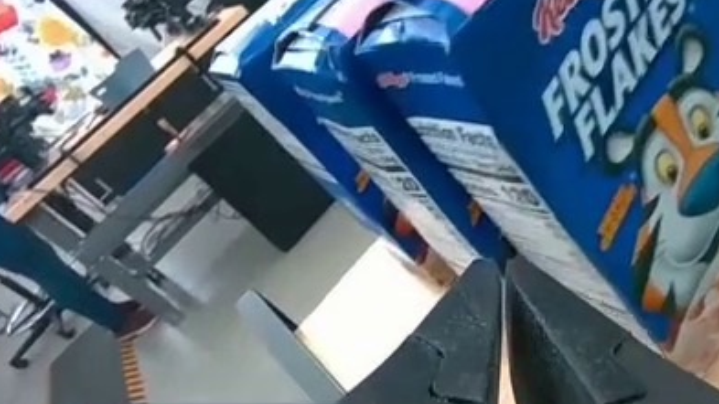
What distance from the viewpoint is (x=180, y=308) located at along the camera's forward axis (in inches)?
111.60

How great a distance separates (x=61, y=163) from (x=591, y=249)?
9.049 feet

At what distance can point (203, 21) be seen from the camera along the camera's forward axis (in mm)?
2745

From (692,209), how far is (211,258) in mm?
2989

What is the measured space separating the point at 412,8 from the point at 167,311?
2899 mm

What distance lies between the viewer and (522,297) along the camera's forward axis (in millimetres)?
86

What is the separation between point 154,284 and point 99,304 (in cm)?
28.7

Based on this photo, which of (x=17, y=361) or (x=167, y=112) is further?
(x=17, y=361)

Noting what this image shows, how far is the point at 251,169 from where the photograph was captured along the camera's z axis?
243.8 centimetres

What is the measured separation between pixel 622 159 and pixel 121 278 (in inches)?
113.08

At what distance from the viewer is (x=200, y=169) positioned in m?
2.373

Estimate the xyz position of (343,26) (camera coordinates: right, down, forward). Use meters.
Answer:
(-0.003, -0.040, 0.136)

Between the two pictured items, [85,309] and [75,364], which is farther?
[75,364]

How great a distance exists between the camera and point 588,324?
0.074m

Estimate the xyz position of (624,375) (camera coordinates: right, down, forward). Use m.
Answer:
(0.029, 0.019, 0.061)

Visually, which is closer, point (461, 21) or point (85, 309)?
point (461, 21)

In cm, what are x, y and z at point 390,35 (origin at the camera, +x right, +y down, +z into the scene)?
(0.6, -3.3, 11.7)

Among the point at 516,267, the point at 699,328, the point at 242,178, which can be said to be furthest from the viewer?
the point at 242,178

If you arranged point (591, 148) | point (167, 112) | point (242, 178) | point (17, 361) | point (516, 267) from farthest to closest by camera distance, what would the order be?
point (17, 361) > point (167, 112) > point (242, 178) > point (591, 148) > point (516, 267)

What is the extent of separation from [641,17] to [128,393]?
274.4cm

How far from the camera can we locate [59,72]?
3.680 metres

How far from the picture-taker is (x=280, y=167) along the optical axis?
2481 mm

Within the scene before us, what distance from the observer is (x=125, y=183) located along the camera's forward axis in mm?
2952
